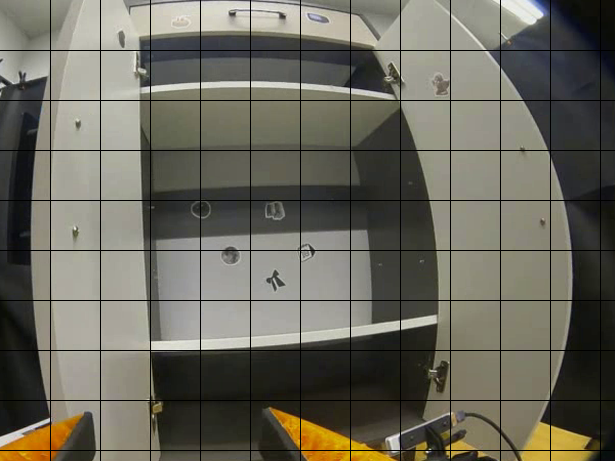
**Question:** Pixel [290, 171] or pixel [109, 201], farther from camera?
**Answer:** pixel [290, 171]

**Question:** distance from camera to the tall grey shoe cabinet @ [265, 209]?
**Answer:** 69.2cm

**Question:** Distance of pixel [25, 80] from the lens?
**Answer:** 75.3cm

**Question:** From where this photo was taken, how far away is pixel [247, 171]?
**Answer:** 69.2cm

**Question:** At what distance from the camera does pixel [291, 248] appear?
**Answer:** 70.0cm

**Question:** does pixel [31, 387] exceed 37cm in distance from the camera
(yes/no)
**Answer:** yes

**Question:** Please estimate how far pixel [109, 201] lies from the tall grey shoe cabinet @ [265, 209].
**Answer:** 44.3cm

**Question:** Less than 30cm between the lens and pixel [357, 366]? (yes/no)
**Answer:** no

